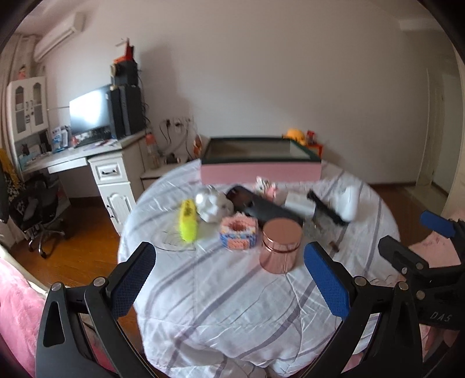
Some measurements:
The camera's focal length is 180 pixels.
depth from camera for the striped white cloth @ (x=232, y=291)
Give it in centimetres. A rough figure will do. 17 cm.
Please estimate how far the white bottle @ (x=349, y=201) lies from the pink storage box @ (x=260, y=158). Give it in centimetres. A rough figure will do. 20 cm.
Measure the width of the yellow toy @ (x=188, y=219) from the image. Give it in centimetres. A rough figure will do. 3 cm.
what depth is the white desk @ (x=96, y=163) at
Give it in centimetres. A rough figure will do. 92 cm.
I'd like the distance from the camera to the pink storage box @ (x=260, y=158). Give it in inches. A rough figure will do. 15 in.
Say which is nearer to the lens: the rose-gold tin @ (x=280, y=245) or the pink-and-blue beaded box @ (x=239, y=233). The rose-gold tin.
